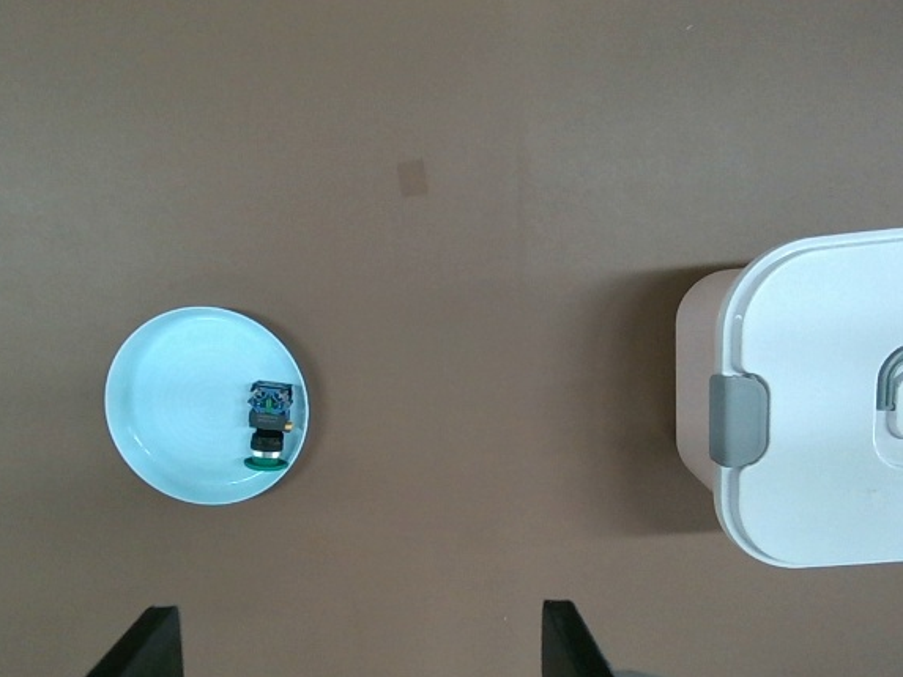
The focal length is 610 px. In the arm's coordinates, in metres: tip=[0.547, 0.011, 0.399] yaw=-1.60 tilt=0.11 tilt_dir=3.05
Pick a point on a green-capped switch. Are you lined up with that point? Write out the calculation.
Green-capped switch: pixel (270, 425)
Where the gripper would land: (395, 364)
Error right in the picture ≈ -0.111 m
Error up in the picture ≈ -0.048 m
Picture right, in the arm's axes = (cos(yaw), sin(yaw)) = (cos(-1.60), sin(-1.60)) = (-0.029, -1.000)
Picture up, in the arm's axes = (-sin(yaw), cos(yaw)) = (1.000, -0.029)
Move = error right × picture right + error up × picture up = -0.111 × (-0.029, -1.000) + (-0.048) × (1.000, -0.029) = (-0.045, 0.112) m
Target = tip + move = (0.547, 0.011) + (-0.045, 0.112) = (0.502, 0.123) m
Length of the move = √((-0.045)² + 0.112²) = 0.121 m
Lined up (within 0.02 m)? 0.121 ≥ 0.02, so no
